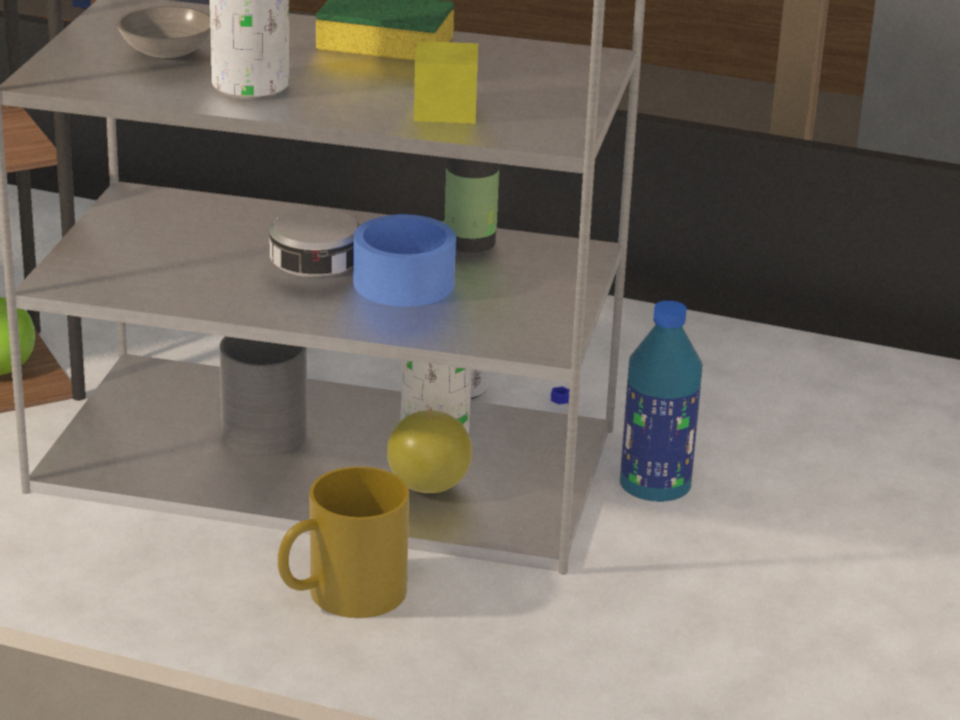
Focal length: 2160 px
Camera-to-bottle near [472, 203] range? [metres] Answer: Seen from the camera, the bottle near [472, 203] lies at a depth of 2.01 m.
Next, the distance between the sponge near [383, 26] and the mug near [263, 396]. [metres] Answer: As the crow flies, the sponge near [383, 26] to the mug near [263, 396] is 0.37 m.
Roughly how much farther back than the surface at [531, 148] is the mug near [263, 396]? [metres] Answer: Seen from the camera, the mug near [263, 396] lies further off than the surface at [531, 148] by about 0.28 m.
How far off is the bowl near [165, 30] from whoever took this picture? [metres] Answer: The picture puts the bowl near [165, 30] at a depth of 1.95 m.
How far is the surface at [285, 88] from me, looking through this camera? [metres] Answer: The distance from the camera to the surface at [285, 88] is 1.85 m.
What's the camera's distance to the surface at [643, 376]? [metres] Answer: The surface at [643, 376] appears at a camera distance of 2.00 m.
Let me know the depth of the sponge near [383, 26]. [metres] Answer: The scene depth at the sponge near [383, 26] is 1.92 m.
